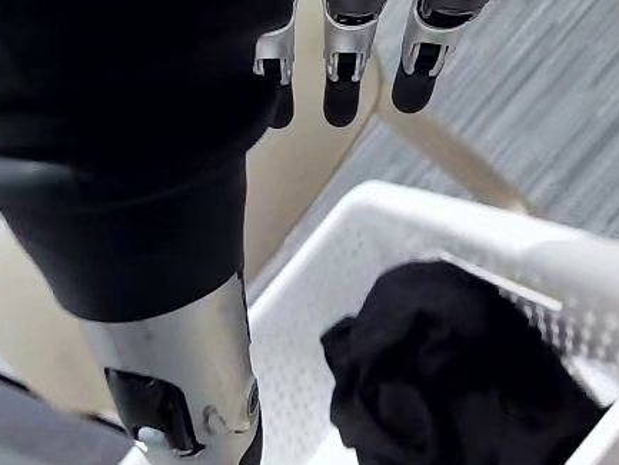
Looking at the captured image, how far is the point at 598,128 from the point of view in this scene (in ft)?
2.835

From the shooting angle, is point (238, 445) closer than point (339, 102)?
Yes

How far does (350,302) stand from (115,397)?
0.865 ft

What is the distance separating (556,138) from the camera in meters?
0.931

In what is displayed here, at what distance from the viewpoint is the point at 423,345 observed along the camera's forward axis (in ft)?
0.789

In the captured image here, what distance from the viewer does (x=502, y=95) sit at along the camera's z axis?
45.80 inches

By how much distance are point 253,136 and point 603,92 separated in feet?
3.529

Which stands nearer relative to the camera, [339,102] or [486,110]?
[339,102]

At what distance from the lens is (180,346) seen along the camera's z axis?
0.225 ft

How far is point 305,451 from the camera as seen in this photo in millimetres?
345

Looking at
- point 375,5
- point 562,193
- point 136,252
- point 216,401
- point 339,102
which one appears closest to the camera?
point 136,252

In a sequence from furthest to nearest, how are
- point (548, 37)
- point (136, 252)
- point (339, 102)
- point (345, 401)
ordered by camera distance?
1. point (548, 37)
2. point (345, 401)
3. point (339, 102)
4. point (136, 252)

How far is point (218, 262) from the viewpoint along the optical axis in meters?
0.066

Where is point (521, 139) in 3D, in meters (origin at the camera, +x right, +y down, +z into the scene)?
(0.488, -0.216, 1.012)

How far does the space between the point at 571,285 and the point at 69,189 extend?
0.663ft

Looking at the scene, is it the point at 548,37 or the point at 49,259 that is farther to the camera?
the point at 548,37

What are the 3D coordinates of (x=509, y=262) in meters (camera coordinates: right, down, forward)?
(0.099, 0.015, 0.218)

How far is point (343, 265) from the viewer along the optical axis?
0.323 m

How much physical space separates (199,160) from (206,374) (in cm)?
3.9

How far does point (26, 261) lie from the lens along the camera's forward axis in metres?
0.347

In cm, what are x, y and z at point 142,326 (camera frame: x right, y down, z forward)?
(-2.5, 1.4, 6.5)

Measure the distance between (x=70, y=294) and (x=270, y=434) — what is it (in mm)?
314

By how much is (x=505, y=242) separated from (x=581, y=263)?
38 mm
